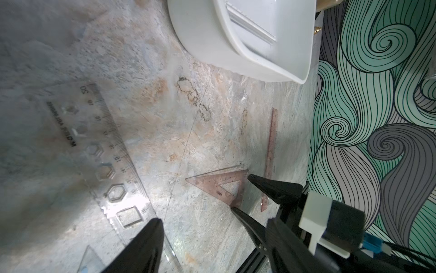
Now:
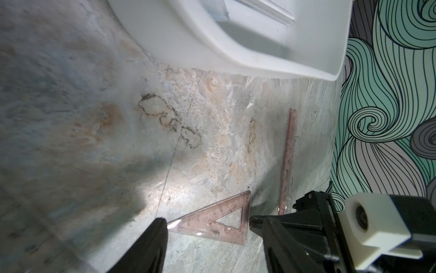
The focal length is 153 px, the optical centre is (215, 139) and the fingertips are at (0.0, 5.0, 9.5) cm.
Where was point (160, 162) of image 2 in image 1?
[186, 125]
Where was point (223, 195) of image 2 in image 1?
[223, 163]
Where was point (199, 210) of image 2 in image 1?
[210, 173]
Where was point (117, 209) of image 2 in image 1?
[160, 150]
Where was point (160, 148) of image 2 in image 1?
[186, 115]
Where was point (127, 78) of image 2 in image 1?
[173, 65]
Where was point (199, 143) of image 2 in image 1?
[209, 118]
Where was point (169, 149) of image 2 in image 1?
[191, 117]
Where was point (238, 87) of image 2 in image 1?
[236, 84]
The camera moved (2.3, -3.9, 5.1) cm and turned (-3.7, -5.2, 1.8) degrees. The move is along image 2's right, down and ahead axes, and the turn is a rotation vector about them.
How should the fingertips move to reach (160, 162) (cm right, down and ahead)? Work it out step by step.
In image 1: (186, 125)
Lens distortion: small
Corrected for the turn = (186, 125) rotated by (3.7, 5.2, -1.8) degrees = (199, 116)
Shift in y = 116 − 162 = -46 px
Pixels from centre = 116 − 139 = -23 px
Depth = (focal length × move down − pixels from centre × move ahead) / shift = (153 × (-3.9) − (-23) × 5.1) / (-46) = (-596.7 − (-117.3)) / (-46) = -479.4 / (-46) = 10.4 cm
Right of the camera = (x − centre x) × depth / focal length = (160 − 215) × 10.4 / 153 = -3.7 cm
Down from the camera = (y − centre y) × depth / focal length = (162 − 139) × 10.4 / 153 = 1.6 cm
Offset = (right, down, depth) − fingertips = (-3.7, 1.6, 10.4) − (0.0, 5.0, 9.5) = (-3.7, -3.4, 0.9) cm
Between the fingers? no
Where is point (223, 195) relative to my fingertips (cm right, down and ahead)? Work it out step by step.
In image 1: (223, 163)
Lens distortion: small
Corrected for the turn = (223, 163) rotated by (3.7, 5.2, -1.8) degrees = (238, 153)
Shift in y = 153 − 195 = -42 px
Pixels from centre = 153 − 139 = 14 px
Depth = (focal length × move down − pixels from centre × move ahead) / shift = (153 × (-3.9) − 14 × 5.1) / (-42) = (-596.7 − 71.4) / (-42) = -668.1 / (-42) = 15.9 cm
Right of the camera ≈ 0.9 cm
Down from the camera ≈ 5.4 cm
Offset = (right, down, depth) − fingertips = (0.9, 5.4, 15.9) − (0.0, 5.0, 9.5) = (0.9, 0.4, 6.4) cm
Between the fingers? no
